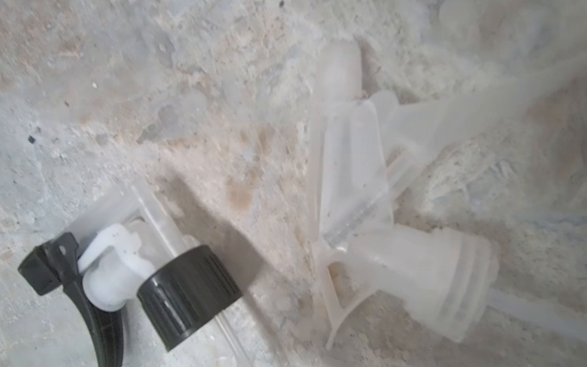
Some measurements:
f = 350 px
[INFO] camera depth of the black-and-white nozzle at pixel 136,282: 5 in
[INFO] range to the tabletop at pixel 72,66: 6 in
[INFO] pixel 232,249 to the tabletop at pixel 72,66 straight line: 4 in
